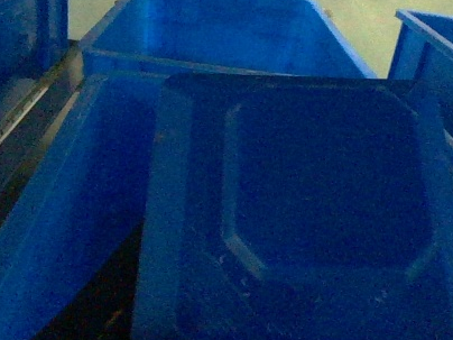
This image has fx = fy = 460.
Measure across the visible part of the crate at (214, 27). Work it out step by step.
Physical size ≈ 32.9 cm
Edge pixels: (94, 26), (336, 29)
Size in the image = √((336 - 94)² + (29 - 26)²) = 242 px
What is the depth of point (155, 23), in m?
0.83
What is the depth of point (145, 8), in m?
0.80
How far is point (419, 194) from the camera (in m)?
0.07
